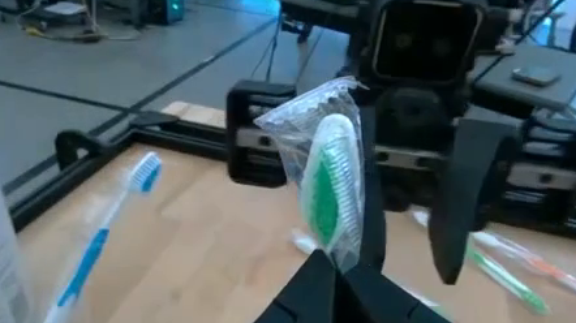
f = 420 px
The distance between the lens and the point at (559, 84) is 0.97 m.
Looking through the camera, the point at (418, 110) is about 0.21 m away.
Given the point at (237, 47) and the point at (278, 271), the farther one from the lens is the point at (237, 47).
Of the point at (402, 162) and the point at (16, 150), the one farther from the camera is the point at (16, 150).
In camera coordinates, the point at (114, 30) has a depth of 4.35 m.
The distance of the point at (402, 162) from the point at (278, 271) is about 0.27 m.
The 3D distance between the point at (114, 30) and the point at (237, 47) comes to 1.28 m.
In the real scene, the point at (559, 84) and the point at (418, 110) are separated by 0.95 m, point to point.
